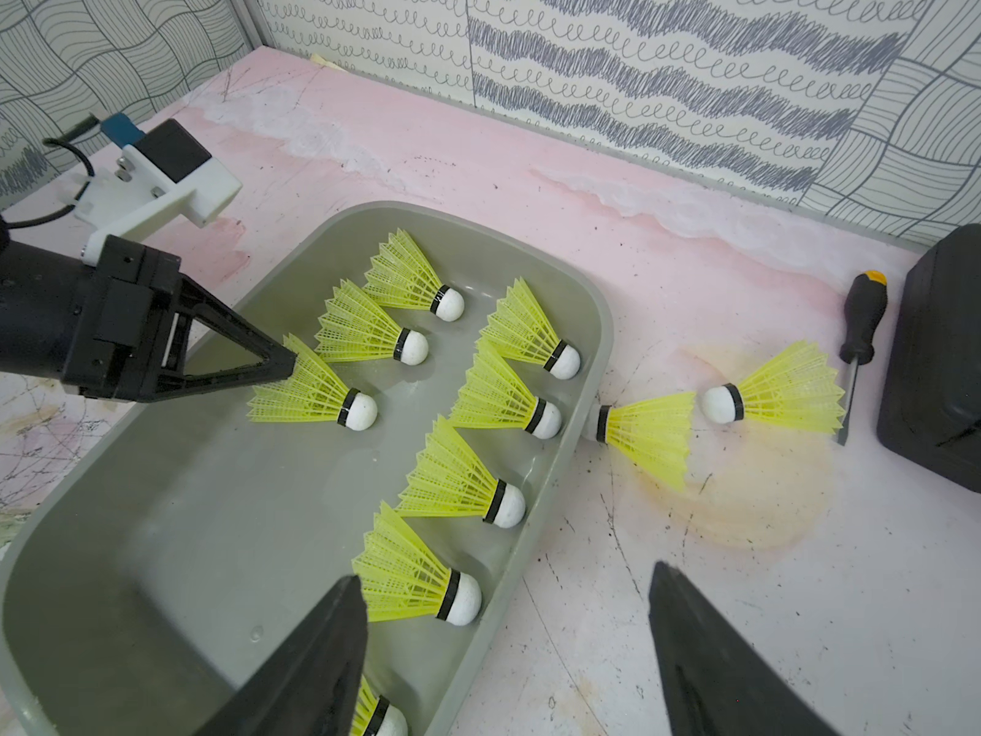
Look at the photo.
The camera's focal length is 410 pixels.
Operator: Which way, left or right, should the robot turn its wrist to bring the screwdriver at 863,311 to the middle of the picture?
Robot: right
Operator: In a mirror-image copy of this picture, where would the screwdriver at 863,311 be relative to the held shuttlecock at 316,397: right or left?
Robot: left
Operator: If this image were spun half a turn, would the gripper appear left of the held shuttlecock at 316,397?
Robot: yes
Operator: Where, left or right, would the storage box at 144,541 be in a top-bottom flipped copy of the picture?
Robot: left
